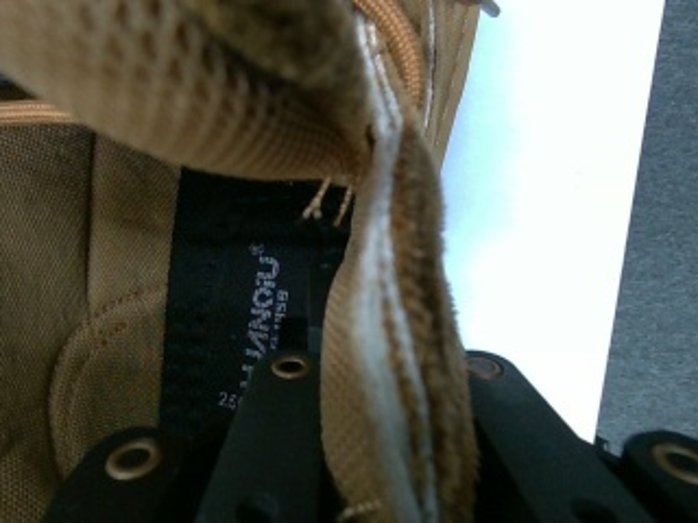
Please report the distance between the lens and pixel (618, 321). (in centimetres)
84.7 centimetres
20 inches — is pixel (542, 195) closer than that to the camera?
Yes
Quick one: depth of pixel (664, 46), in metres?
0.776 metres
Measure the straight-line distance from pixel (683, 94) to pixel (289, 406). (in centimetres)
94.0 centimetres
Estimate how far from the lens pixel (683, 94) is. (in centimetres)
78.5 centimetres
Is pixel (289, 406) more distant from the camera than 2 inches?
Yes
